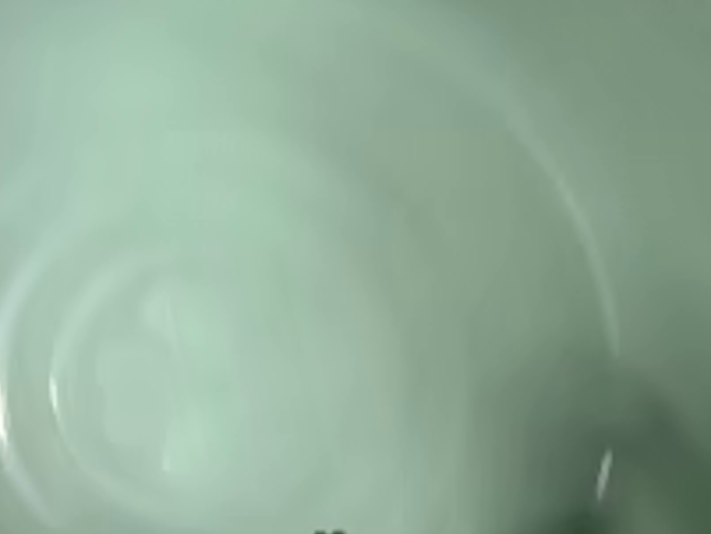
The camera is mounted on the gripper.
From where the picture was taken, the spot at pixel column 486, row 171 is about 11.5 centimeters away.
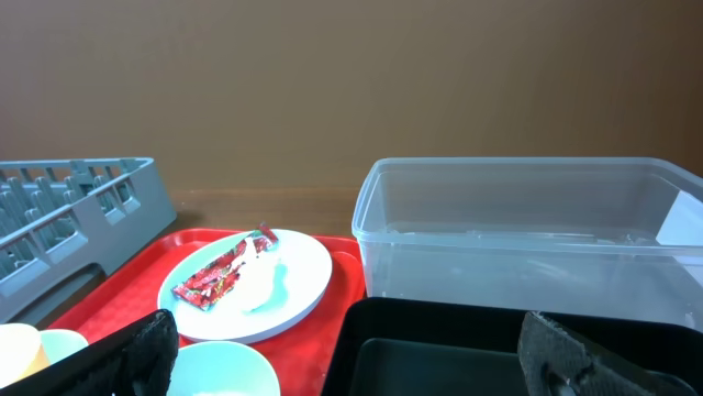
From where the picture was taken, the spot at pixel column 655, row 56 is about 48.7 centimeters away.
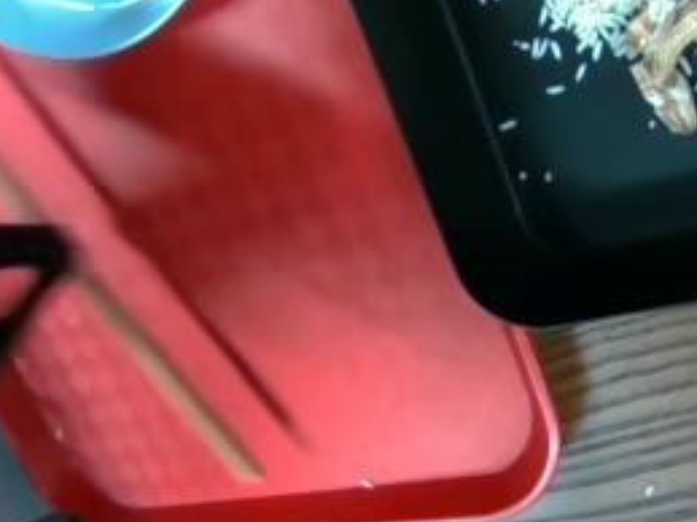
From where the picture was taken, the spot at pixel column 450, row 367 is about 34.7 centimeters away.
